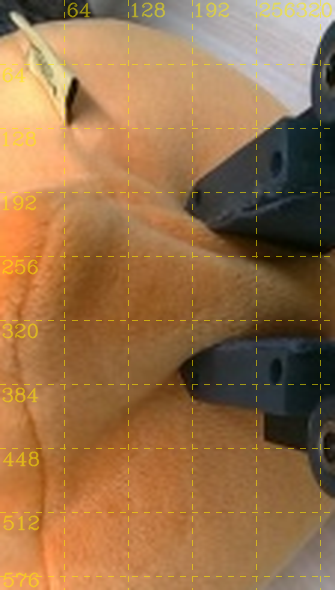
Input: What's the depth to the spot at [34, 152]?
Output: 9.6 centimetres
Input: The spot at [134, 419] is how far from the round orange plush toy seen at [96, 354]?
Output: 1.5 centimetres
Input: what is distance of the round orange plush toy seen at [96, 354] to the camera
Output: 8.5 centimetres
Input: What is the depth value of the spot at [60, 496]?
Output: 9.2 centimetres
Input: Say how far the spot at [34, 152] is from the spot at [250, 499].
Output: 6.3 centimetres
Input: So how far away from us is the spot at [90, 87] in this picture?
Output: 10.6 centimetres
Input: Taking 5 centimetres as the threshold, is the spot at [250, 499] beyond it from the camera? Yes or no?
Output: yes
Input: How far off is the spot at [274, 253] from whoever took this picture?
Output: 9.8 centimetres
